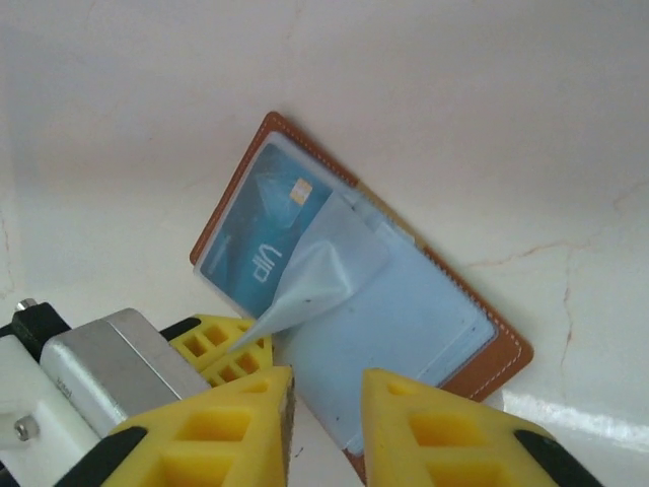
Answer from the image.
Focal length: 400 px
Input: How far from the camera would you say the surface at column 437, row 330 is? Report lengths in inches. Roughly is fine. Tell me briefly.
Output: Roughly 7 in from the viewpoint.
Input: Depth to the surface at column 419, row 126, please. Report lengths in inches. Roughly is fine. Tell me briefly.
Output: 7 in, roughly.
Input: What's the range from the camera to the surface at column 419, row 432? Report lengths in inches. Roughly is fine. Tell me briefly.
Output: The surface at column 419, row 432 sits about 3 in away.
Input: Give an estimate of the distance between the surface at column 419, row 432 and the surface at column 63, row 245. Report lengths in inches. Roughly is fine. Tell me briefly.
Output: Around 14 in, point to point.
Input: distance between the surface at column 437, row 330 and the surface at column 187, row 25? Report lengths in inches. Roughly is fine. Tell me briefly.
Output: Estimated: 8 in.
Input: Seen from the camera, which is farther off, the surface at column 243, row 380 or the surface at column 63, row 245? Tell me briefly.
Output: The more distant is the surface at column 63, row 245.
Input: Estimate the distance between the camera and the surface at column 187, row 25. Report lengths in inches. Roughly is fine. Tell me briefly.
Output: Looks like 9 in.
